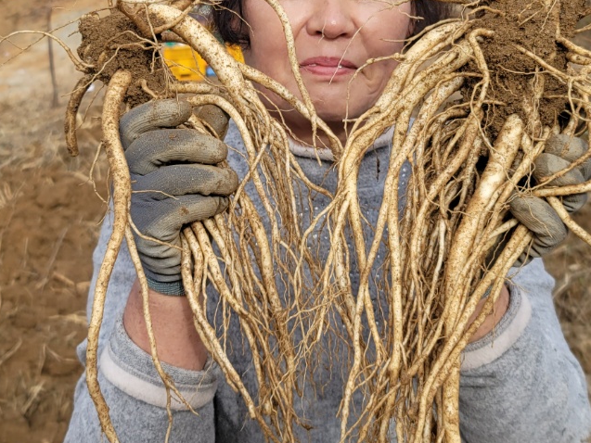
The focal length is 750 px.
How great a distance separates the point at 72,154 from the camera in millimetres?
1048

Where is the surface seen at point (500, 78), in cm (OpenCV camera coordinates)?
(28, -20, 104)

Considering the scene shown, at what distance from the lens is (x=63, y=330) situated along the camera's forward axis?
9.82 feet

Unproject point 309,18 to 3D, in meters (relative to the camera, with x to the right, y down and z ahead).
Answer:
(0.02, -0.28, 1.01)

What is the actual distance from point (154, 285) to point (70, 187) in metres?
3.43

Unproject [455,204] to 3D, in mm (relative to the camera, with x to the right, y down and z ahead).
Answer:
(225, -27, 1077)

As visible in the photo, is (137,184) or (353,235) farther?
(353,235)

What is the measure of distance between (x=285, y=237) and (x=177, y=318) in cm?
28

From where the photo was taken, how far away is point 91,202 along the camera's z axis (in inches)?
159

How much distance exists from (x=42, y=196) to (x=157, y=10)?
329 centimetres

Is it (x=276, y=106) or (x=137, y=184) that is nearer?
(x=137, y=184)

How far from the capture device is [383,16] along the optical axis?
1021 mm

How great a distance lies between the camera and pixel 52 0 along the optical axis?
9.88 metres

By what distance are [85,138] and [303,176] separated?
4045mm

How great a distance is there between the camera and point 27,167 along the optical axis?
4.58 metres

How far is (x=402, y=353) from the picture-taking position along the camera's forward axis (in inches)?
37.6

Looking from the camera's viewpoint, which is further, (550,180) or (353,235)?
(353,235)

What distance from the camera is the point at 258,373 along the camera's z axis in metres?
0.99

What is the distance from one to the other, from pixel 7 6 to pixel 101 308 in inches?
397

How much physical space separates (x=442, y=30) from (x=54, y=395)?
2112 millimetres

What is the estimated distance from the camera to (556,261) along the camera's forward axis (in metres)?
3.41
